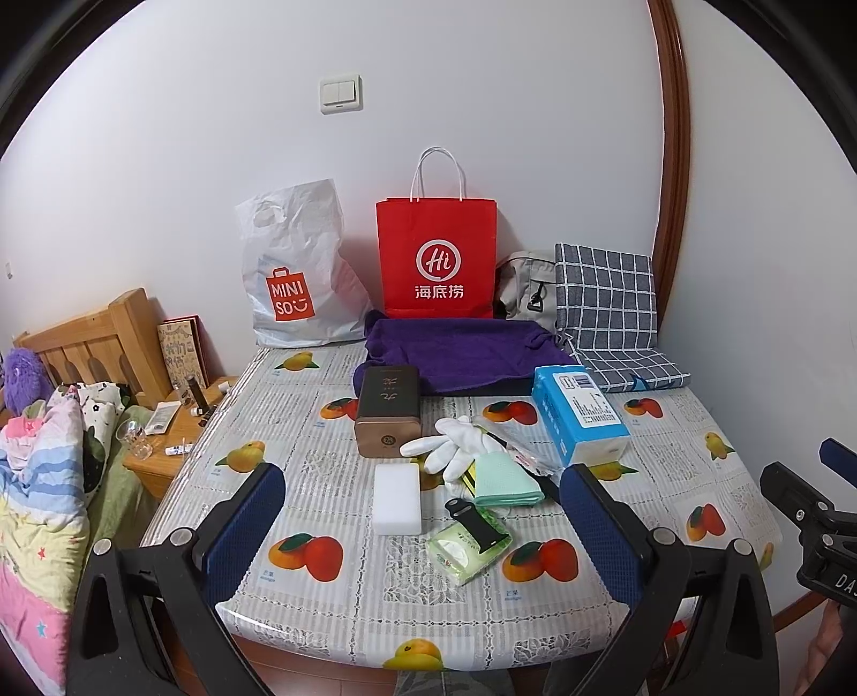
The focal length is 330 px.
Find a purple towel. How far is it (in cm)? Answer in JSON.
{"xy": [453, 354], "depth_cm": 61.9}
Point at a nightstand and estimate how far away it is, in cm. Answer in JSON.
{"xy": [159, 469], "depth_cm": 57.0}
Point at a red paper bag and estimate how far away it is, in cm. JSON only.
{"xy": [435, 245], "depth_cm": 59.8}
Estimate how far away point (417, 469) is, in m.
0.364
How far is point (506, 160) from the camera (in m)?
0.597
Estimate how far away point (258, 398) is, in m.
0.516
